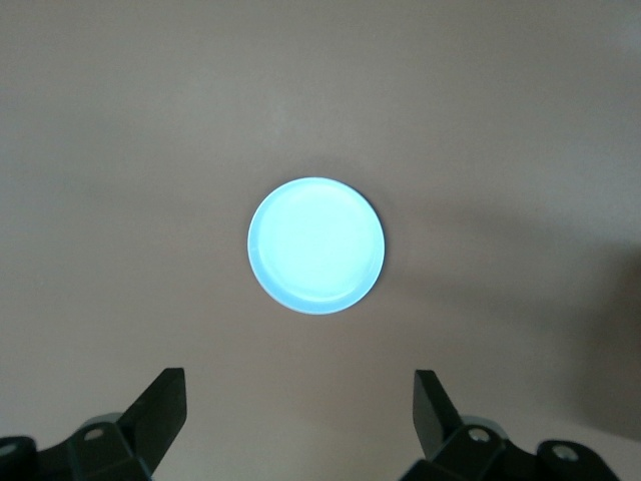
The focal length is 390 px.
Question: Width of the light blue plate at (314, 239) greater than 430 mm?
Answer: No.

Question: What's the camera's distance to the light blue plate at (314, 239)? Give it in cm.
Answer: 53.3

